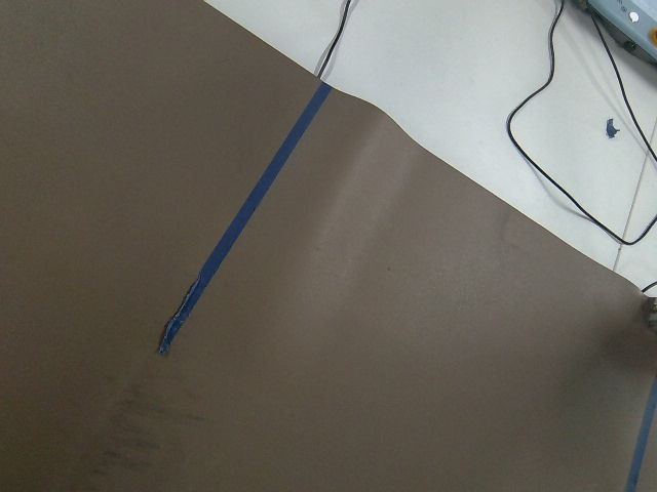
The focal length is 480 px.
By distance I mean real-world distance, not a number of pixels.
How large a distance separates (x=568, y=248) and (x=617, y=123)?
1.057 feet

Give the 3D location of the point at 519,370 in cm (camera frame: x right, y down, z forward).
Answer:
(16.0, 10.2, 40.0)

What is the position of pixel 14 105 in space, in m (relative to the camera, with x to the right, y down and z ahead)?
(-0.222, -0.102, 0.335)

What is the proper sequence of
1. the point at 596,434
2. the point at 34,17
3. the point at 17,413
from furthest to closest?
1. the point at 596,434
2. the point at 34,17
3. the point at 17,413

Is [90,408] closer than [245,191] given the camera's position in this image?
Yes

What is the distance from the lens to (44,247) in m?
0.320

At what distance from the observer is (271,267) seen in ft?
1.183

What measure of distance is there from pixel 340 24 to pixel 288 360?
1.331 ft

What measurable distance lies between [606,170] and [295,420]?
1.749 feet

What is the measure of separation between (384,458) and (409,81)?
1.373ft

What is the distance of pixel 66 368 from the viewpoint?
306mm

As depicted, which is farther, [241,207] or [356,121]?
[356,121]

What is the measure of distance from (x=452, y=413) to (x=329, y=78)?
0.372m

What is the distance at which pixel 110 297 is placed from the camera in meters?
0.324

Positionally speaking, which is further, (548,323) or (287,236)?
(548,323)

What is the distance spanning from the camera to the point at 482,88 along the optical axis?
1.964 ft

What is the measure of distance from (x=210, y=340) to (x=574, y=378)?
310 millimetres

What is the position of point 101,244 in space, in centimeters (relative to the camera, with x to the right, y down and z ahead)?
(-15.8, -0.3, 33.0)

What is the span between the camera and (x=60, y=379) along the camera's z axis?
0.998 feet

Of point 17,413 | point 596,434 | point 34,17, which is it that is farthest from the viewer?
point 596,434

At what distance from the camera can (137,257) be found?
13.18 inches

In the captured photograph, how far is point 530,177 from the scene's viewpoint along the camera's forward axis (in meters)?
0.587

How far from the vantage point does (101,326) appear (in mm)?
318
